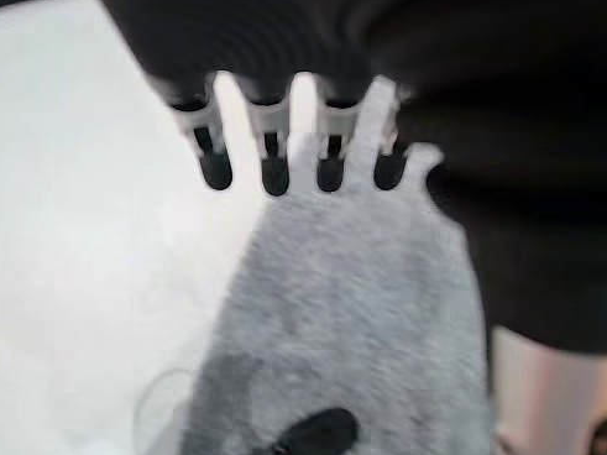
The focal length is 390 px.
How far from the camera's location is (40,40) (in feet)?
2.974

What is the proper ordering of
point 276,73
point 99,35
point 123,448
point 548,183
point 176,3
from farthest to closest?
point 99,35 → point 123,448 → point 276,73 → point 176,3 → point 548,183

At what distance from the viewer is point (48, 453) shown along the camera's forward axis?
1.736 feet

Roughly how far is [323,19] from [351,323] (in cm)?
62.5

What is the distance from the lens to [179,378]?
0.590 m

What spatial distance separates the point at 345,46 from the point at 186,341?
62.4 centimetres

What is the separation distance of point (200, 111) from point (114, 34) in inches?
38.96

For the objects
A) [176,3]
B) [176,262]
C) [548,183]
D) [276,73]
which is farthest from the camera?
[176,262]

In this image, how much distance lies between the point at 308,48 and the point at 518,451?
0.312 ft

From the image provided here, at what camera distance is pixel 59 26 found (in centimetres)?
93.2

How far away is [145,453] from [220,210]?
0.426 m

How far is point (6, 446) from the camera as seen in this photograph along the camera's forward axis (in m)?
0.528

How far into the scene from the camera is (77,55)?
0.896 metres

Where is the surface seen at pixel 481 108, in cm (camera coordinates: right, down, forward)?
(2.4, -1.5, 5.4)

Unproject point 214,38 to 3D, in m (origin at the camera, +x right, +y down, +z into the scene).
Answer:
(-0.018, -0.038, 0.084)

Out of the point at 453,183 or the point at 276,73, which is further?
the point at 276,73

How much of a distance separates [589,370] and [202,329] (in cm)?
63.2

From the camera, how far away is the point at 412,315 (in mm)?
666

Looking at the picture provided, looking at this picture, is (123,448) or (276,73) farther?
(123,448)

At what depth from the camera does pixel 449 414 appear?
1.919 feet

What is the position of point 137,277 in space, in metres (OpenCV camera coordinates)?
(-0.289, 0.089, 0.666)

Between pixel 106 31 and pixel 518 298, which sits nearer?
pixel 518 298

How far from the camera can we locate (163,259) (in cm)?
68.7
